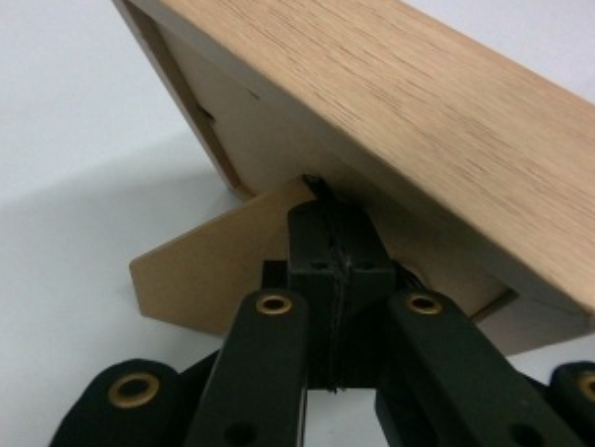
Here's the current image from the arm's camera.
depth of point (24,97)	21.7 centimeters
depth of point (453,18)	35.0 centimeters
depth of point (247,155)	14.6 centimeters
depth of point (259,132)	10.7 centimeters
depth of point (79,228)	17.3 centimeters
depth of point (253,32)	6.8 centimeters
